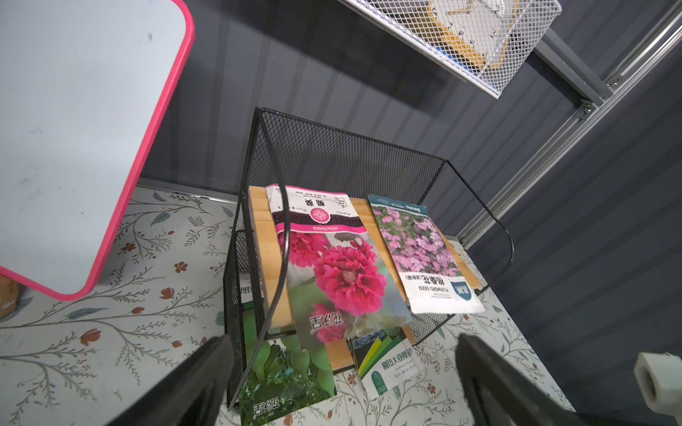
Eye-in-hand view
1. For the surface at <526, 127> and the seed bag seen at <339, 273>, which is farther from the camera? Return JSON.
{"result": "surface at <526, 127>"}
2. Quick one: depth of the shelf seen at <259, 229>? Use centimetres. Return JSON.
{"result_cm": 23.1}
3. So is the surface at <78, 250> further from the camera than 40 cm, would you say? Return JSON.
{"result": false}
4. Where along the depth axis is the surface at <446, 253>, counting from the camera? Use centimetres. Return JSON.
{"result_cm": 32.9}
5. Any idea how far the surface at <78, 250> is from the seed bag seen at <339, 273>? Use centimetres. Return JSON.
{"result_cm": 24.1}
